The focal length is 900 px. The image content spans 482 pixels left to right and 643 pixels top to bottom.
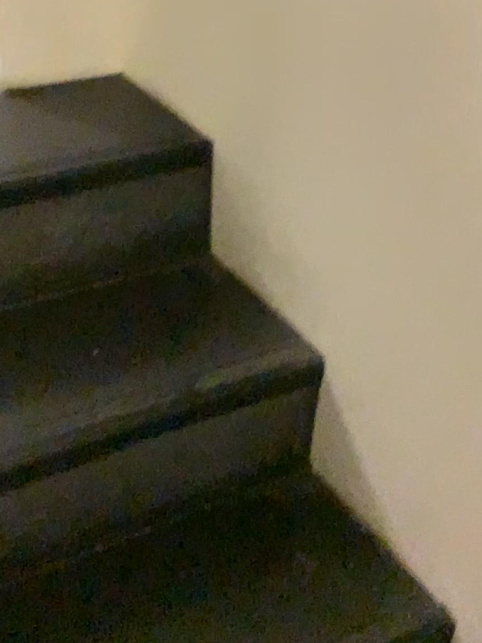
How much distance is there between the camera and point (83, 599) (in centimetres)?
100

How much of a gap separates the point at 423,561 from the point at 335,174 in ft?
1.38

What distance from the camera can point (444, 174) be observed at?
0.79 meters

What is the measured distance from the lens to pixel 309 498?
3.67ft

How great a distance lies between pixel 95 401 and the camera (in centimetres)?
100

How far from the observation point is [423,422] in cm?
92

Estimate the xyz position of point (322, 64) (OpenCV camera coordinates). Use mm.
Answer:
(83, -260, 902)

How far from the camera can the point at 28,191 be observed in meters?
1.07

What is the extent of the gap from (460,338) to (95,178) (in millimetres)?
508

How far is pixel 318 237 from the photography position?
996mm

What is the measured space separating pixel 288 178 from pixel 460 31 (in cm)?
34

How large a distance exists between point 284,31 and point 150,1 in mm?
311

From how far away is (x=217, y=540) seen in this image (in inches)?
42.5

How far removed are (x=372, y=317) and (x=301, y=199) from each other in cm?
17

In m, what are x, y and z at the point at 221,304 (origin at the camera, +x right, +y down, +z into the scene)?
(-0.02, -0.02, 1.15)

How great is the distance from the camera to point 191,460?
106cm

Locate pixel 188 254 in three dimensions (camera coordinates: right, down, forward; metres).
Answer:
(-0.07, -0.09, 1.23)
